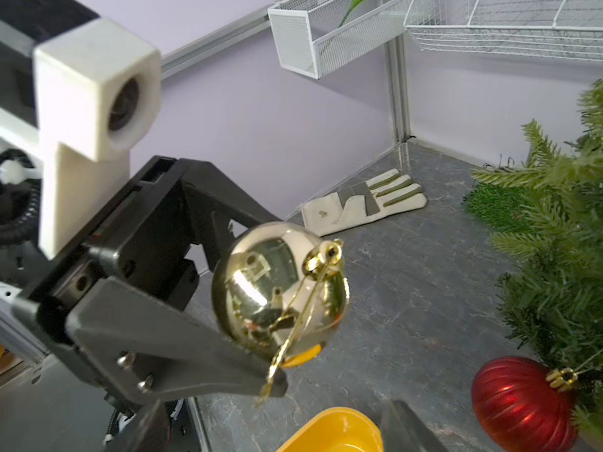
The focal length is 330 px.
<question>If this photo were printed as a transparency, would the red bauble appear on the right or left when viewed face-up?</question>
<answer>right</answer>
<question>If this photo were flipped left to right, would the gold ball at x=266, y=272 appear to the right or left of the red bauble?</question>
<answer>right</answer>
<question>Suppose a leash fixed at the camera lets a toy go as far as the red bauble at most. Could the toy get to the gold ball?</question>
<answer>yes</answer>
